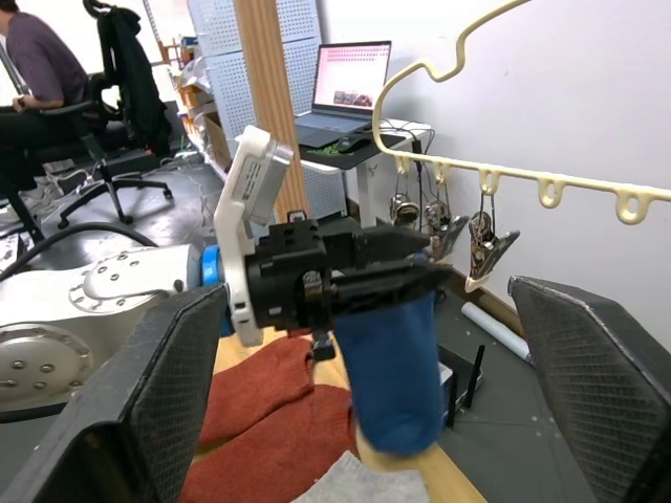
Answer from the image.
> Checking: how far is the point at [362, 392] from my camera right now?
The camera is 30.3 cm from the point at [362, 392].
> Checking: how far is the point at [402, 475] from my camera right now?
The camera is 32.7 cm from the point at [402, 475].
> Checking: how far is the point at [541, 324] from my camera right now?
The camera is 9.2 cm from the point at [541, 324].
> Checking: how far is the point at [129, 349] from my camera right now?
The camera is 7.0 cm from the point at [129, 349].
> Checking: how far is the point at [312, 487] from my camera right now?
The camera is 32.7 cm from the point at [312, 487].
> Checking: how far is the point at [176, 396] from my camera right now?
The camera is 7.2 cm from the point at [176, 396].
